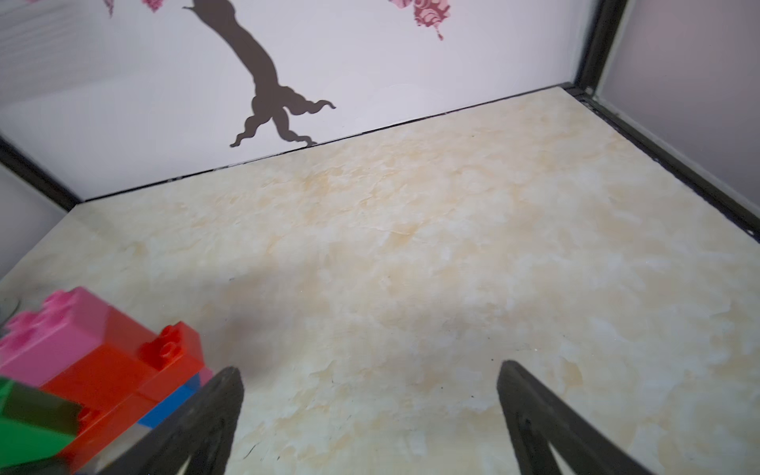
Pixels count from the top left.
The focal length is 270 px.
The distance from the gripper fingertips to the pink brick at x=61, y=339 is what (mm)? Format: JSON
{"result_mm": 157}

